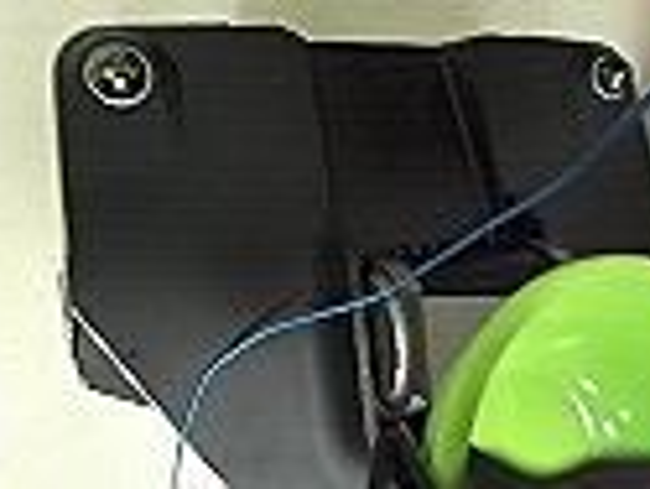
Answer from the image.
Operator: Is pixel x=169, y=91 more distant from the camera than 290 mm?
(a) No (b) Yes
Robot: b
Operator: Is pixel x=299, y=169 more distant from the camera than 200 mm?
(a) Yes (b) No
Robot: a
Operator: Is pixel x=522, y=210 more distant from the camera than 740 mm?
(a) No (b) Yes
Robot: a
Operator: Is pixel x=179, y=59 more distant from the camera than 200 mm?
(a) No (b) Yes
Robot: b
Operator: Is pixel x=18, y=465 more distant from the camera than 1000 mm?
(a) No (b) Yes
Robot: a
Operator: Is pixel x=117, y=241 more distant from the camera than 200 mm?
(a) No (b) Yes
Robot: b
